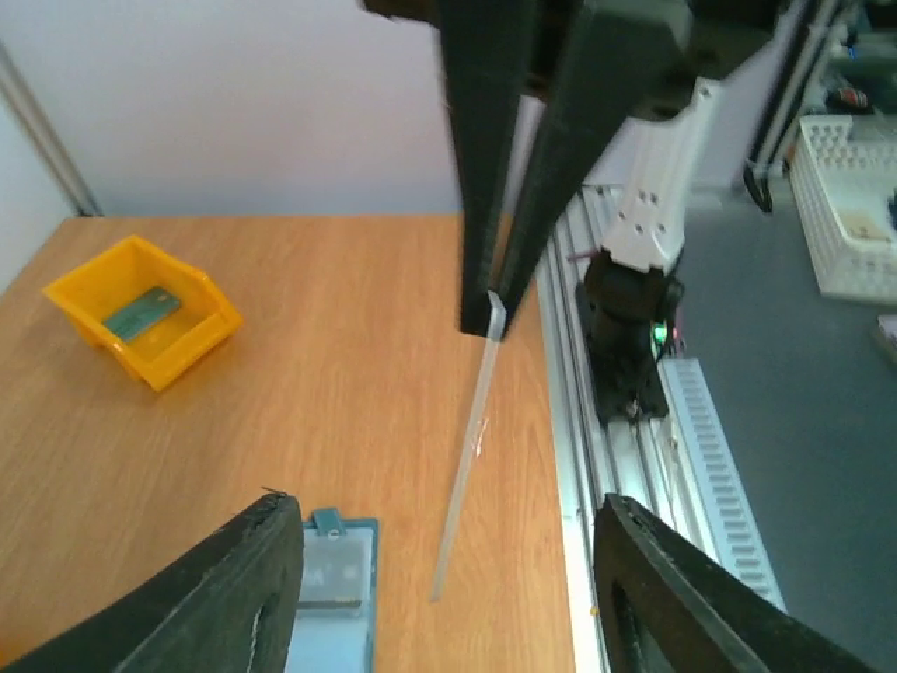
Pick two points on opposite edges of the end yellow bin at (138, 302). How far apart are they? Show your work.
Real size: about 12.4 cm
Opposite edges: (98, 344), (190, 266)
Size in pixels = sqrt((190 - 98)^2 + (344 - 266)^2) = 121 px
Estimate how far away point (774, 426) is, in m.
0.536
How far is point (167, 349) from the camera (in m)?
0.577
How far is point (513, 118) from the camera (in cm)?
11.6
